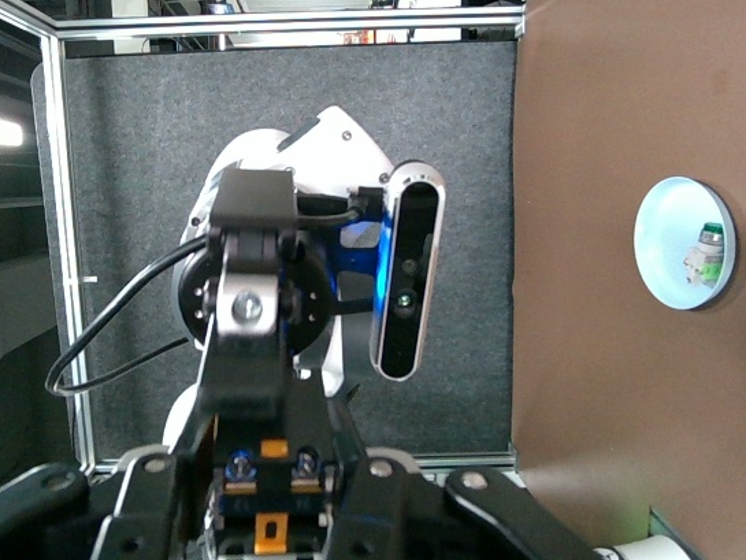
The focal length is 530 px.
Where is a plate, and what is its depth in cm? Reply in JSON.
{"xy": [680, 204], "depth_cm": 73.6}
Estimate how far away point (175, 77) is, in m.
1.418
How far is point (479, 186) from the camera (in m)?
1.422
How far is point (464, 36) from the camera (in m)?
1.401
